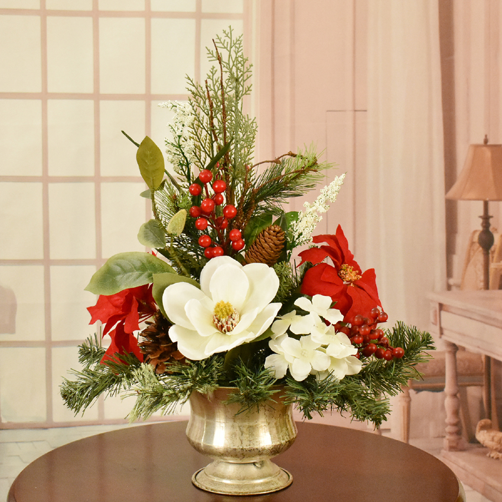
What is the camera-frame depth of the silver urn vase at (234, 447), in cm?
199.8
